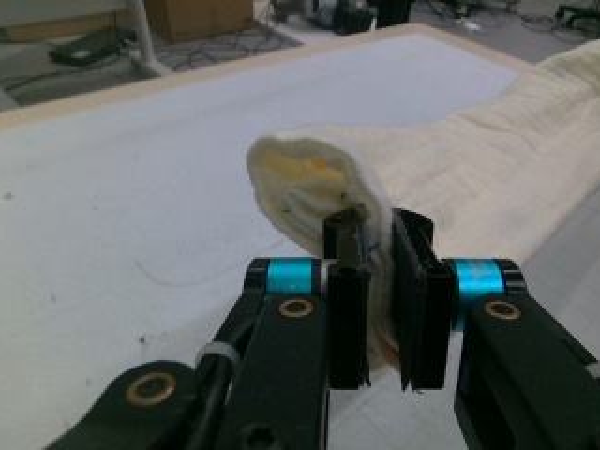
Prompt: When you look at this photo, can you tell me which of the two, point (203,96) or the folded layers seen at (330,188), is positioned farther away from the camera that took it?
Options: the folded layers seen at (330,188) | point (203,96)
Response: point (203,96)

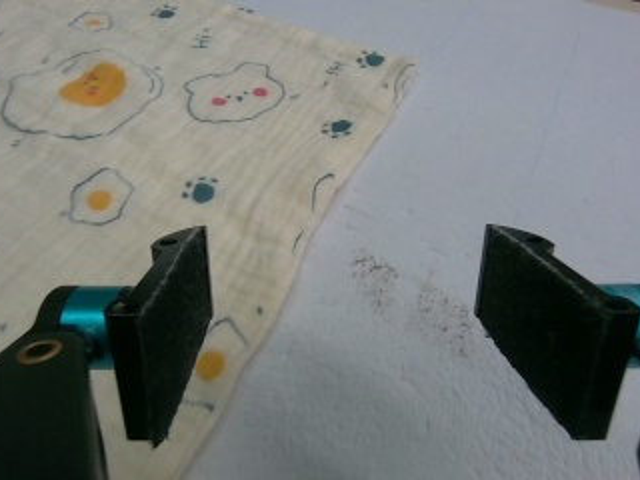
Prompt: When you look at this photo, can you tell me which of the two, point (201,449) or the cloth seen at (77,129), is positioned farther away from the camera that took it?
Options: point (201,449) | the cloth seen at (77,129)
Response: the cloth seen at (77,129)

